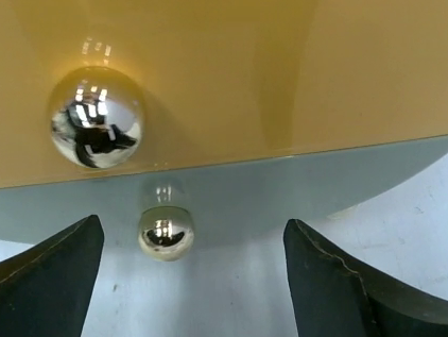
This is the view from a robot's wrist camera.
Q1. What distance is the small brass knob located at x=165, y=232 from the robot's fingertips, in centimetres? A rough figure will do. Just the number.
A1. 1

